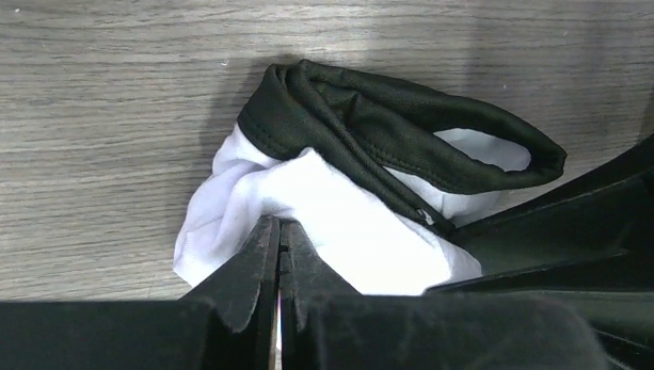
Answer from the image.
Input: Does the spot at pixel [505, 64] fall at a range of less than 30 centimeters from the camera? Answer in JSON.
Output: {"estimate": true}
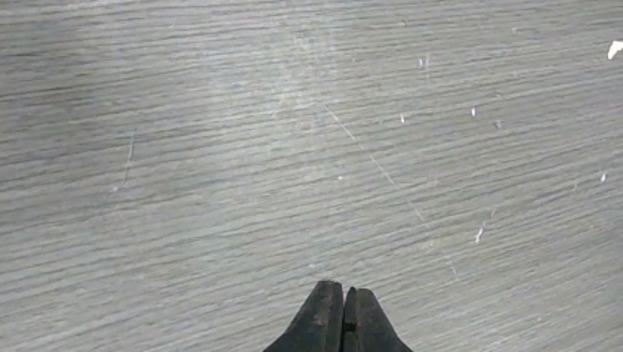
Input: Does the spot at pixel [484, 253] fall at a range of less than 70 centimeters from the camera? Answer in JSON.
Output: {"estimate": true}
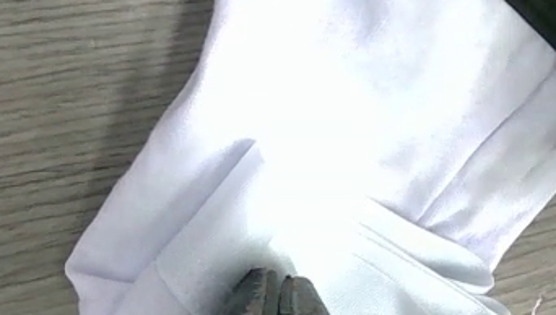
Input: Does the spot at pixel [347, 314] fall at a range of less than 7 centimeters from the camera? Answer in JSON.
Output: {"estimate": false}
